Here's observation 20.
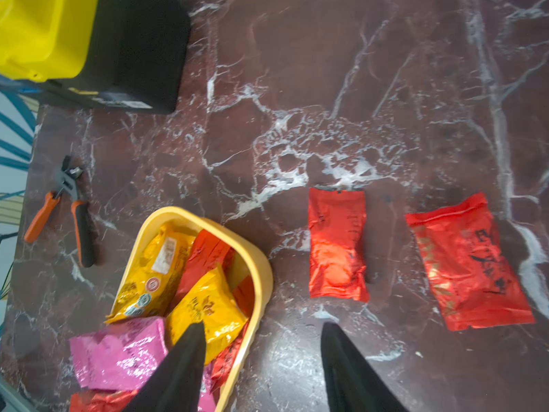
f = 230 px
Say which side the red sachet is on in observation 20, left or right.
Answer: right
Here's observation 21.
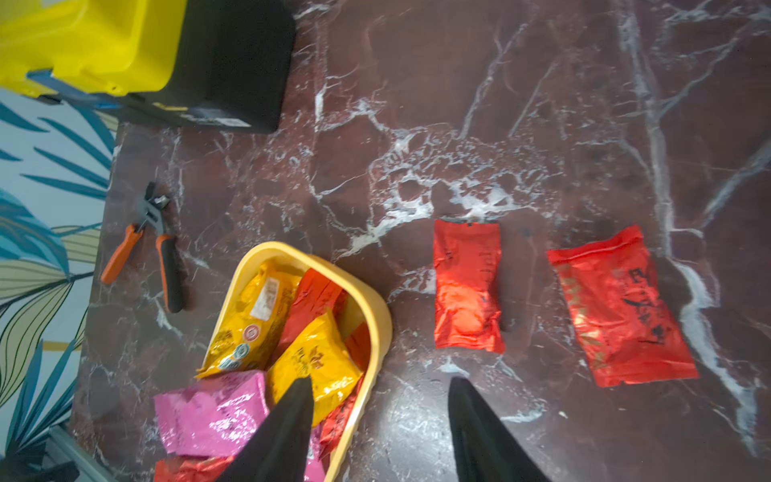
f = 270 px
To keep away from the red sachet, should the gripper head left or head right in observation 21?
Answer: left
